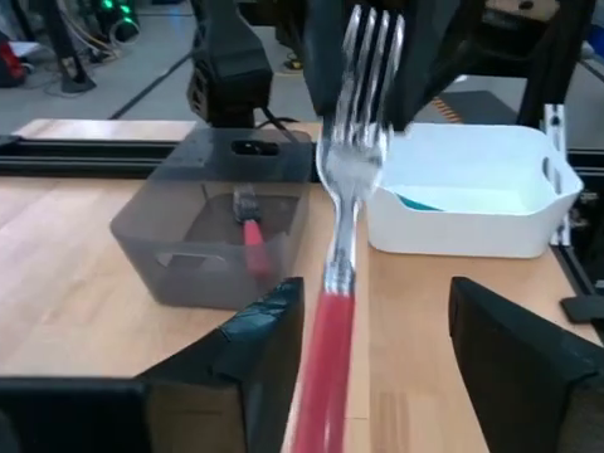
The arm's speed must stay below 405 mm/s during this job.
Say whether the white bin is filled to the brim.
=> No, it isn't.
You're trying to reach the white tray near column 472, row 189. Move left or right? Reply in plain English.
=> Should be right.
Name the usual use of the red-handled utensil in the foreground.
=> Eating food.
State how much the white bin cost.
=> Can't tell from the photo.
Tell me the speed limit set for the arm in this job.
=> The arm must stay below 405 mm/s.
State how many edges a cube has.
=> A cube has 12 edges.
